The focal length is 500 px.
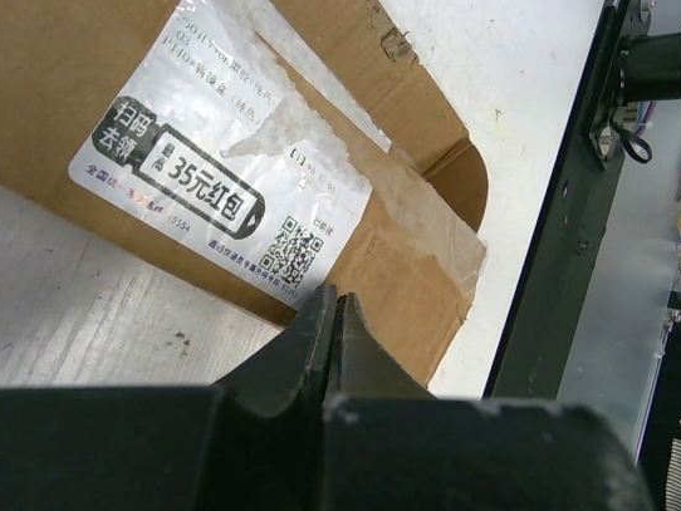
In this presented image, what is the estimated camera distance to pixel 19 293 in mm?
159

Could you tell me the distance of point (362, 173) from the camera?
0.517ft

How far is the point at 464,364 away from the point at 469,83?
19.6 centimetres

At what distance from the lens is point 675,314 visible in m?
0.783

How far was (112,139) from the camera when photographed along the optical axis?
0.107m

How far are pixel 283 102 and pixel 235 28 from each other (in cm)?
2.2

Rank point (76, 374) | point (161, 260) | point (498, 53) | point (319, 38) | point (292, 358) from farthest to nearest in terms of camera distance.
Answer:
point (498, 53) → point (76, 374) → point (319, 38) → point (161, 260) → point (292, 358)

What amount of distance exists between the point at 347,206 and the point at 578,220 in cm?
39.0

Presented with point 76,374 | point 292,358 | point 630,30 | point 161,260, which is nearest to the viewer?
point 292,358

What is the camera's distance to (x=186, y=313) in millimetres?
200

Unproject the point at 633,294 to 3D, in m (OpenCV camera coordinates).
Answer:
(0.387, 0.051, 0.637)

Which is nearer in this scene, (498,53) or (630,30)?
(498,53)

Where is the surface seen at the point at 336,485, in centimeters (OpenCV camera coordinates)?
(0.0, 1.4, 3.0)

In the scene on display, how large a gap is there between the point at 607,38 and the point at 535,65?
0.513ft

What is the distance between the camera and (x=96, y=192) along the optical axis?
10.7cm

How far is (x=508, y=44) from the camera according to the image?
1.117 ft

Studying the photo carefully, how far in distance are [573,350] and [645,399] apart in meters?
0.368

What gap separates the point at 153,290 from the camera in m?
0.190

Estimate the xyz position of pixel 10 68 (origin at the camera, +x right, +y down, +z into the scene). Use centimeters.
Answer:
(-6.2, -3.5, 9.3)

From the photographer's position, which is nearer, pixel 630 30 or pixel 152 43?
pixel 152 43

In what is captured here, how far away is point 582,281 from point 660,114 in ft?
0.960

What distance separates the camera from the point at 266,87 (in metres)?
0.128

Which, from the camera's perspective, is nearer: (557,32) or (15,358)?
(15,358)
